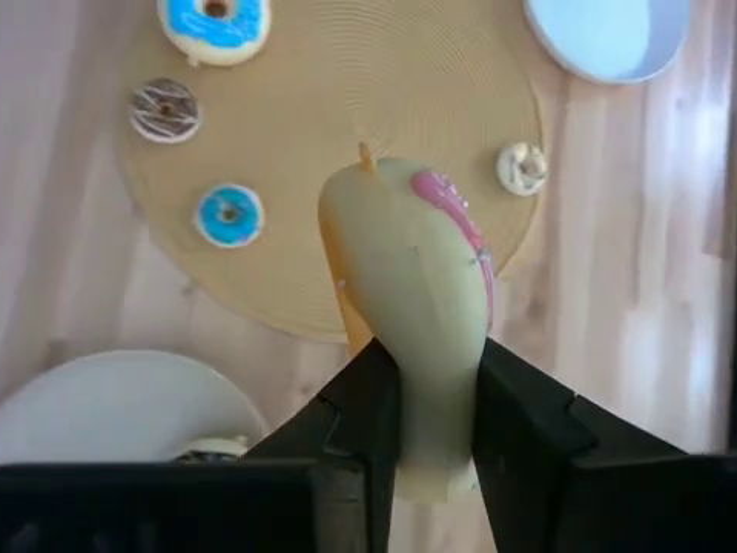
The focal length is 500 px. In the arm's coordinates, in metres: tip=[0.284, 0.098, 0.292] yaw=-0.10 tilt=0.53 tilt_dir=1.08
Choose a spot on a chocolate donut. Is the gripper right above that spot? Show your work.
Chocolate donut: pixel (168, 115)
Spot straight below the gripper: (321, 343)
Gap right in the picture: about -0.120 m
Gap up in the picture: about 0.168 m
Picture right, in the arm's axes = (cos(yaw), sin(yaw)) = (cos(-0.10), sin(-0.10)) = (0.995, -0.100)
Picture up, in the arm's axes = (-sin(yaw), cos(yaw)) = (0.100, 0.995)
Move = gap right * picture right + gap up * picture up = -0.120 * (0.995, -0.100) + 0.168 * (0.100, 0.995) = (-0.103, 0.179) m
Target = tip + move = (0.284, 0.098) + (-0.103, 0.179) = (0.181, 0.277) m
Distance to move = sqrt((-0.103)^2 + 0.179^2) = 0.207 m
Lined up (within 0.02 m)? 0.207 >= 0.02, so no
